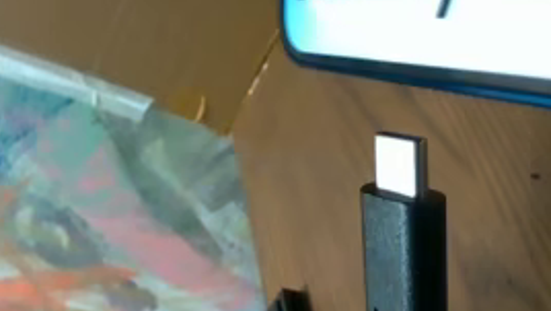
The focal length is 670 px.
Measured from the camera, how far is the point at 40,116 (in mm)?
850

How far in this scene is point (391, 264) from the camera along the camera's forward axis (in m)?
0.083

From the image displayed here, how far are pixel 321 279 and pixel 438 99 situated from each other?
18.1 centimetres

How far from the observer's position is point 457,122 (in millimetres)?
458

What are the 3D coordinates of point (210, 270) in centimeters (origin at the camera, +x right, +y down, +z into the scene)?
(-9.3, 17.5, 103.1)

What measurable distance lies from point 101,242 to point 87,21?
0.327 m

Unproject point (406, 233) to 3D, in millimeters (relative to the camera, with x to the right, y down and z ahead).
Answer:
(16, 10, 81)

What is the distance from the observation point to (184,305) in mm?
1067

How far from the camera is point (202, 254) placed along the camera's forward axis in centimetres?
101.1

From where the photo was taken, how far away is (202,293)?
1055mm

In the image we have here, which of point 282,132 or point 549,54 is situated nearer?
point 549,54

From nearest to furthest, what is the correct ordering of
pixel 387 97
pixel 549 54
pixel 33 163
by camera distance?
1. pixel 549 54
2. pixel 387 97
3. pixel 33 163

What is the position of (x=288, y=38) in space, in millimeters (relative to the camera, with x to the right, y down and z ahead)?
(2, -16, 94)

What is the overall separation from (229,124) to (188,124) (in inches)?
2.01

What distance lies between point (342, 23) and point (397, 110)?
46.1cm

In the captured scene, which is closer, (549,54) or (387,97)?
(549,54)

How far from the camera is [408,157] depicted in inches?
3.22

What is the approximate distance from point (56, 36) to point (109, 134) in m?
0.140

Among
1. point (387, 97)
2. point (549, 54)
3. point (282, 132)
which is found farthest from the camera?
point (282, 132)

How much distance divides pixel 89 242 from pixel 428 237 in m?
0.936

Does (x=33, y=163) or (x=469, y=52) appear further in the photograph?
(x=33, y=163)

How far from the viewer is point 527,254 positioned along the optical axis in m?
0.359

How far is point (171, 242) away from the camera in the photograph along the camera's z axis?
3.250 feet
